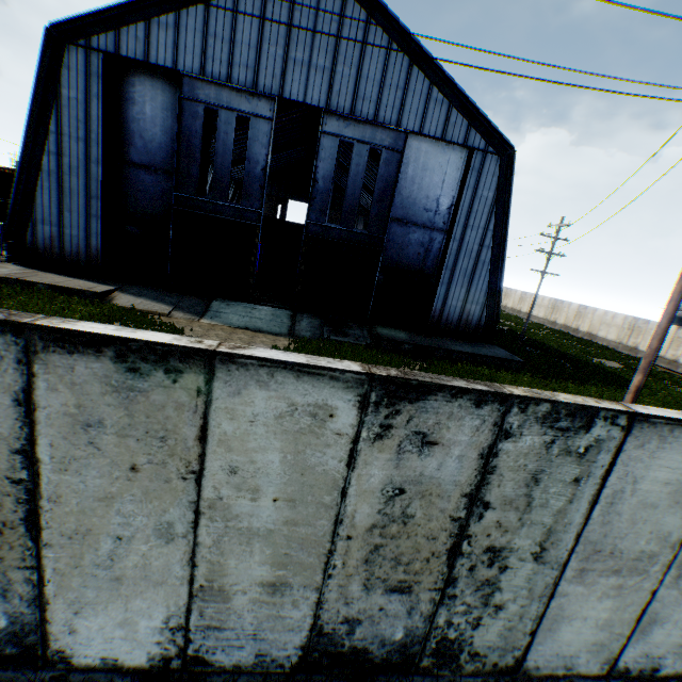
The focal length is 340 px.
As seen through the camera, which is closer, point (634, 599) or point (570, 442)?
point (570, 442)

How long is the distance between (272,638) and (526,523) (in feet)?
9.08

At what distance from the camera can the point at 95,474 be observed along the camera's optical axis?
2715mm

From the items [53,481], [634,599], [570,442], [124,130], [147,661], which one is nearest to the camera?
[53,481]

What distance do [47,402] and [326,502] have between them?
2311 mm

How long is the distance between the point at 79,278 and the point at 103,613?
19.0m

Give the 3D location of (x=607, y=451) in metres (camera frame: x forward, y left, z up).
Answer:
(3.16, -2.47, -1.02)

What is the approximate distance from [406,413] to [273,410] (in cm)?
109

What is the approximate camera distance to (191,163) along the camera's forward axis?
17.5 m

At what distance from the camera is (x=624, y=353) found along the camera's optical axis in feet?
110

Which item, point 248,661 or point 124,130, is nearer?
point 248,661

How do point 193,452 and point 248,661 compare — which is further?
point 248,661

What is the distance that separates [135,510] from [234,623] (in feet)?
5.11

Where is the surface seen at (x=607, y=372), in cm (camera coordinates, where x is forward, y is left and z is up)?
(2270, -1777, -209)

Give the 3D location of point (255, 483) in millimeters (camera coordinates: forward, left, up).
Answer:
(2881, 725, -1202)

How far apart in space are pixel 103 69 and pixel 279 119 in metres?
21.5

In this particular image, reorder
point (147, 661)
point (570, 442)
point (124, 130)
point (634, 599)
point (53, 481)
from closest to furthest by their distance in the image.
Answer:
point (53, 481) < point (570, 442) < point (147, 661) < point (634, 599) < point (124, 130)

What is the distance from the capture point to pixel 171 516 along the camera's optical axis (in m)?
2.89

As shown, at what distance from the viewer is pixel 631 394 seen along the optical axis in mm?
8336

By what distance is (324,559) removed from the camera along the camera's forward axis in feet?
10.5

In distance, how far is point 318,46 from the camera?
16.8m

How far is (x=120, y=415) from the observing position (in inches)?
102

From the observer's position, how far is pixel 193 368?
2551 mm
